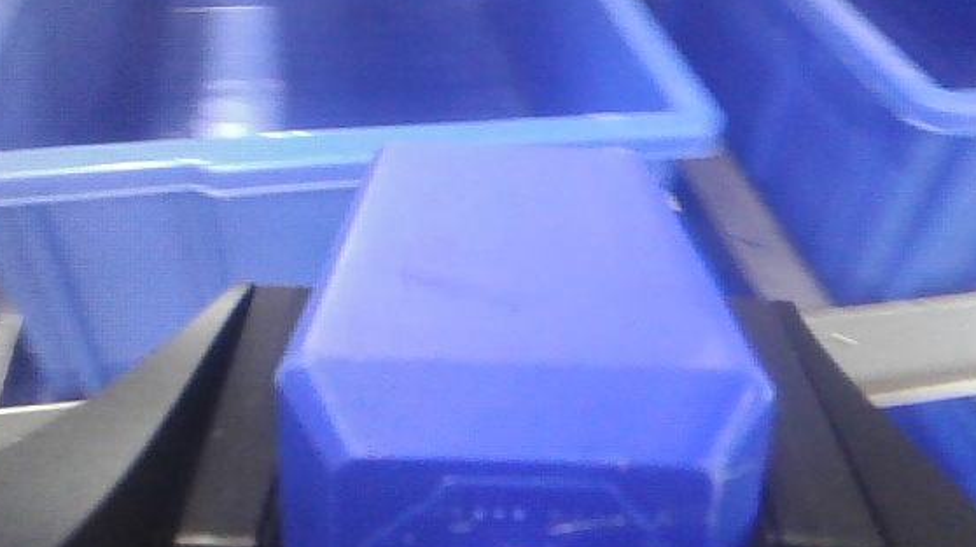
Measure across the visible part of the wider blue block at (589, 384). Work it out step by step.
Real size ≈ 4.2 cm
Opposite edges: (278, 384), (766, 384)
Apparent size = 766 − 278 = 488 px
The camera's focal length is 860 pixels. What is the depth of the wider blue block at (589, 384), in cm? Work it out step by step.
Distance from the camera = focal length × real size ÷ apparent size = 860 × 4.2 ÷ 488 = 7.4 cm
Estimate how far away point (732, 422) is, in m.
0.073
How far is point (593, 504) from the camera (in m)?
0.070
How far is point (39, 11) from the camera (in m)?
0.481
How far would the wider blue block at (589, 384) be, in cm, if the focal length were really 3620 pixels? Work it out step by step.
Distance from the camera = focal length × real size ÷ apparent size = 3620 × 4.2 ÷ 488 = 31.2 cm
